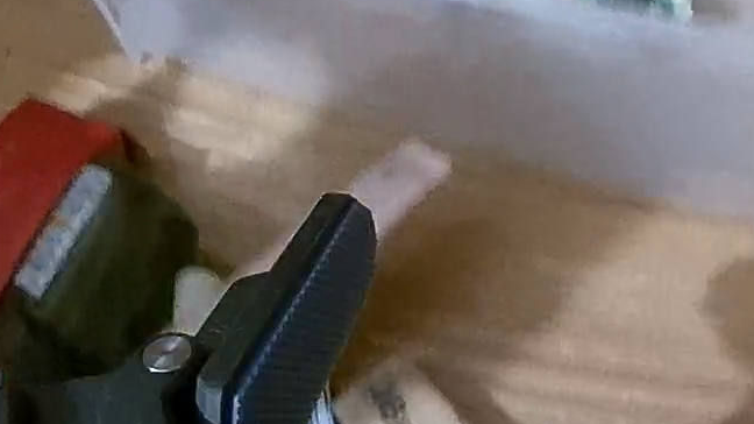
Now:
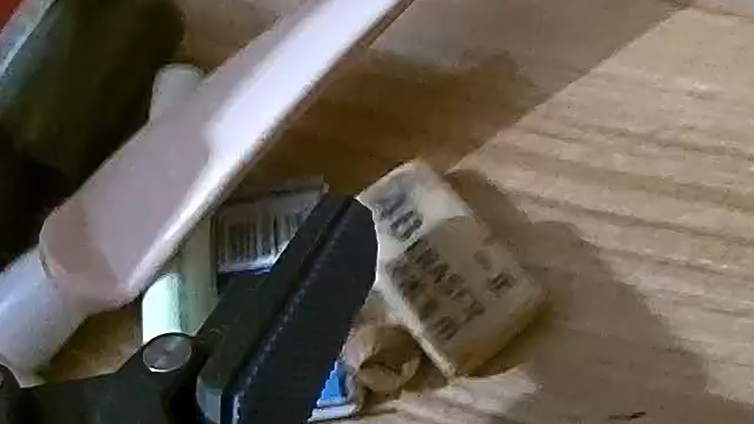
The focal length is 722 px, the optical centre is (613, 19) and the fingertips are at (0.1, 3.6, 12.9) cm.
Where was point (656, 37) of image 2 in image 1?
[600, 238]
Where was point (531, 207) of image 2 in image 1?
[495, 392]
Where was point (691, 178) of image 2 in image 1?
[629, 361]
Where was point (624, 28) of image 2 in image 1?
[572, 230]
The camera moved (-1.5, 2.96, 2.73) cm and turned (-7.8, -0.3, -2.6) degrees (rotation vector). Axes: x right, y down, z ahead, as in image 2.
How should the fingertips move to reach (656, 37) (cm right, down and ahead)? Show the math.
Match in image 1: (600, 238)
Lens distortion: too large to triangulate
Estimated depth ≈ 17.4 cm
Right of the camera = (x - centre x) * depth / focal length = (656 - 613) * 17.4 / 722 = 1.0 cm
Down from the camera = (y - centre y) * depth / focal length = (37 - 19) * 17.4 / 722 = 0.4 cm
From the fingertips = (right, down, depth) - fingertips = (1.0, 0.4, 17.4) - (0.1, 3.6, 12.9) = (0.9, -3.2, 4.5) cm
Between the fingers? no
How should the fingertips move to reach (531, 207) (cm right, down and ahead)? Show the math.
Match in image 1: (495, 392)
Lens distortion: too large to triangulate
Estimated depth ≈ 14.5 cm
Right of the camera = (x - centre x) * depth / focal length = (531 - 613) * 14.5 / 722 = -1.6 cm
Down from the camera = (y - centre y) * depth / focal length = (207 - 19) * 14.5 / 722 = 3.8 cm
From the fingertips = (right, down, depth) - fingertips = (-1.6, 3.8, 14.5) - (0.1, 3.6, 12.9) = (-1.7, 0.2, 1.6) cm
Between the fingers? maybe
